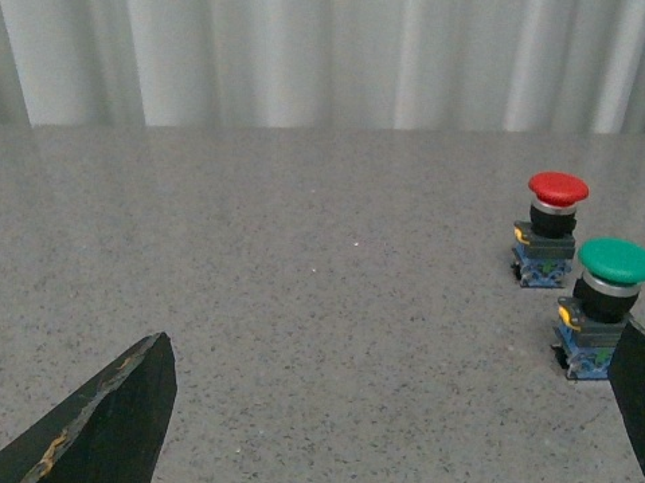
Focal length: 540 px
The range from the camera to point x=453, y=413 is 28.0 cm.
The range from the camera to point x=258, y=152 is 61.1 cm.
The range from the camera to point x=43, y=90 is 67.0 cm.
The range from the camera to point x=331, y=321 is 34.7 cm.
The range from the camera to point x=554, y=299 is 36.5 cm.
The range from the camera to point x=207, y=423 is 27.6 cm.
The actual distance between point x=207, y=423 and point x=258, y=152 is close to 38.8 cm.
